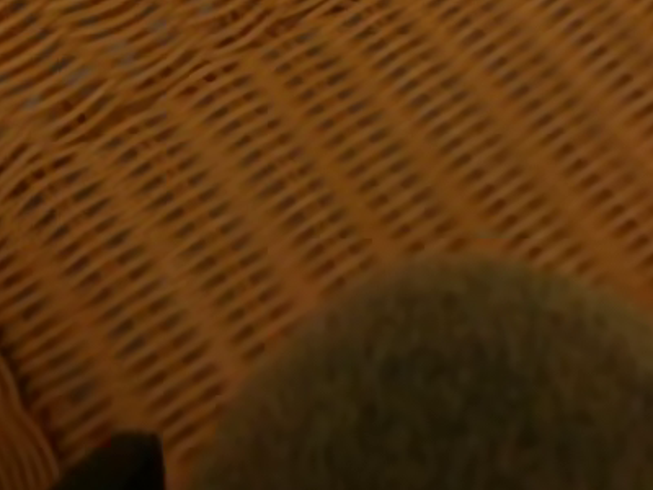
From where the picture was taken, the surface at 635,252 is about 29.0cm away.
From where the picture was taken, the surface at 472,44 is about 31.3cm away.
From where the picture was taken, the surface at 575,229 is about 29.3cm away.
From where the picture was taken, the surface at 276,89 is about 30.8cm away.
From where the picture was taken, the surface at 240,249 is about 29.0cm away.
From where the picture was taken, the surface at 580,74 is about 31.0cm away.
The camera sees the surface at 144,147 at a depth of 30.3cm.
